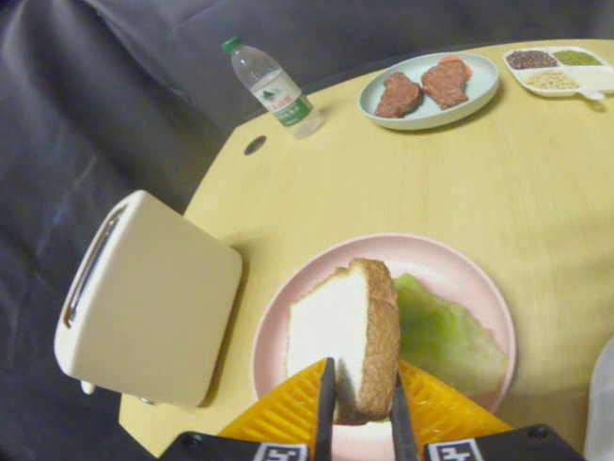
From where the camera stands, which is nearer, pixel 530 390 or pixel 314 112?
pixel 530 390

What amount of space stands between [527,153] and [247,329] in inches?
14.22

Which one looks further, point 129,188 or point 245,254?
point 129,188

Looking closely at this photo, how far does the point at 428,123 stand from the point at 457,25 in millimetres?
350

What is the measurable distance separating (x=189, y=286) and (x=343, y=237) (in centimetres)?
17.2

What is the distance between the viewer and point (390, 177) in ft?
1.095

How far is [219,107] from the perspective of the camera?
739mm

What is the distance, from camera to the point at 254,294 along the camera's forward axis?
34.2 cm

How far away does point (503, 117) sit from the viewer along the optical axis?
0.920 ft

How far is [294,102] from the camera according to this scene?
1.466 ft

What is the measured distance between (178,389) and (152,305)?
105 mm

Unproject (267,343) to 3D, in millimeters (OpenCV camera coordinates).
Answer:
(-37, 111, 249)

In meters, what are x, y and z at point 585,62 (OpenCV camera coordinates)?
(0.364, -0.286, 0.226)

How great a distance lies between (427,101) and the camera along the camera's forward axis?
0.364 metres

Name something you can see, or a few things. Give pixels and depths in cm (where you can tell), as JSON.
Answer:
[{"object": "greens", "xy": [448, 337], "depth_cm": 18.0}, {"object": "pink plate", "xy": [475, 280], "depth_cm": 19.4}, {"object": "bread slice", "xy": [344, 337]}]

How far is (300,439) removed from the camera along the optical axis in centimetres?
7.4

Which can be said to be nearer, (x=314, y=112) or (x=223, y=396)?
(x=223, y=396)

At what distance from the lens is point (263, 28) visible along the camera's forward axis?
0.535 metres
